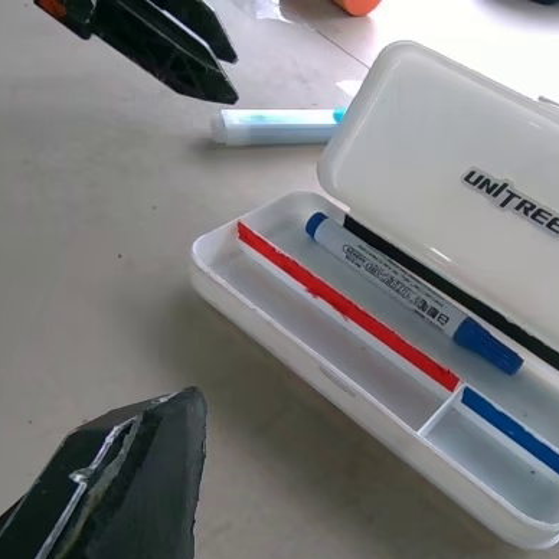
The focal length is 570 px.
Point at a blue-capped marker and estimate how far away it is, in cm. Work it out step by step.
Position in the image: (334, 238)
Opposite edges: (308, 219), (519, 370)
Span in pixels = sqrt((519 - 308)**2 + (370 - 219)**2) = 259 px
Physical span ~ 13.0 cm
Depth = focal length * physical span / span in pixels = 570 * 13.0 / 259 = 28.6 cm
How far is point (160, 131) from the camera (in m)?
0.343
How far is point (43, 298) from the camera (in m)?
0.248
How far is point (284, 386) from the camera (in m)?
0.233
